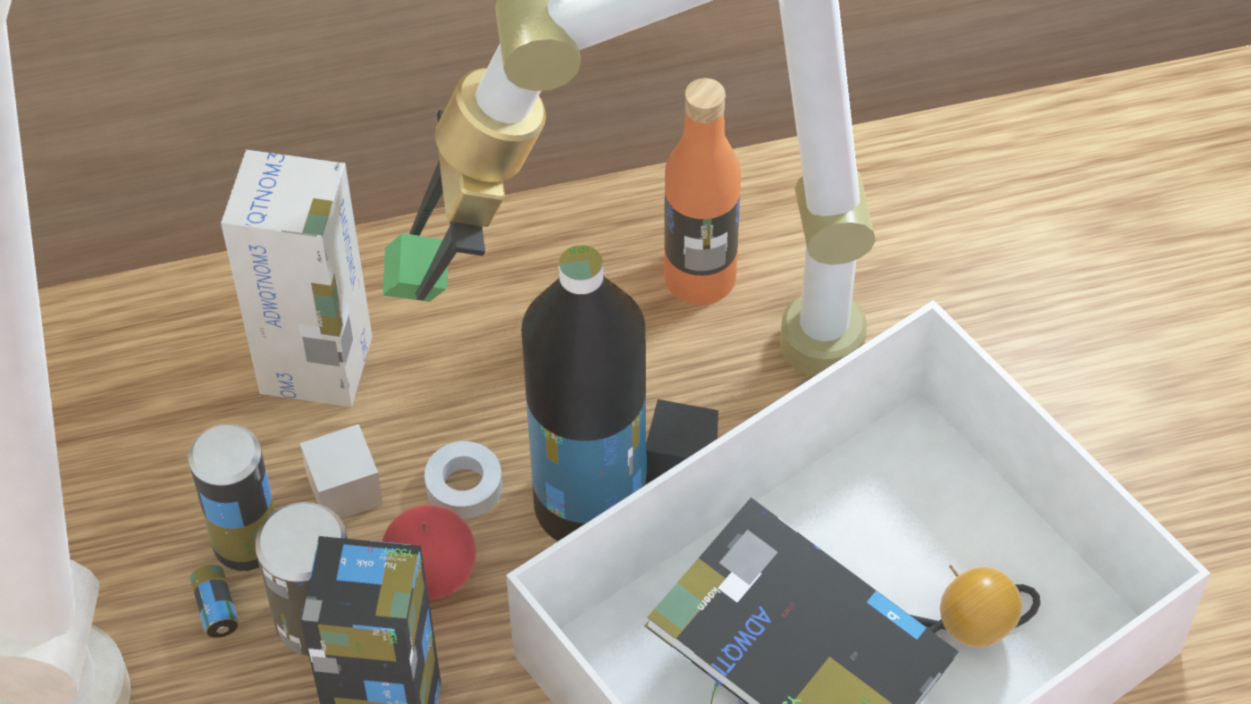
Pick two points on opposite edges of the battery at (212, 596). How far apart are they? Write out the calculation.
Actual size ≈ 5.7 cm
Edges: (204, 565), (224, 636)
Size in pixels = sqrt((224 - 204)^2 + (636 - 565)^2) = 74 px
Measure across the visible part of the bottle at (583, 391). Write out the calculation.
Actual size ≈ 8.6 cm
Edges: (525, 396), (645, 387)
Size in pixels = sqrt((645 - 525)^2 + (396 - 387)^2) = 120 px
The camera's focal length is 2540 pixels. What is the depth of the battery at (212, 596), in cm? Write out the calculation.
Distance from the camera = focal length * actual size / size in pixels = 2540 * 5.7 / 74 = 195.6 cm
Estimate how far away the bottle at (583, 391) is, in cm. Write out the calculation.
Distance from the camera = focal length * actual size / size in pixels = 2540 * 8.6 / 120 = 182.0 cm
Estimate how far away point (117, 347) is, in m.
2.070
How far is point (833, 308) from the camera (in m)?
1.989
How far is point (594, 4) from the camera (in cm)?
168.8
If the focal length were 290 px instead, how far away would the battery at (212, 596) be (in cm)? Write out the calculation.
Distance from the camera = focal length * actual size / size in pixels = 290 * 5.7 / 74 = 22.3 cm
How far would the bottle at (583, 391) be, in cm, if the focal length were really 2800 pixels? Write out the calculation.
Distance from the camera = focal length * actual size / size in pixels = 2800 * 8.6 / 120 = 200.7 cm
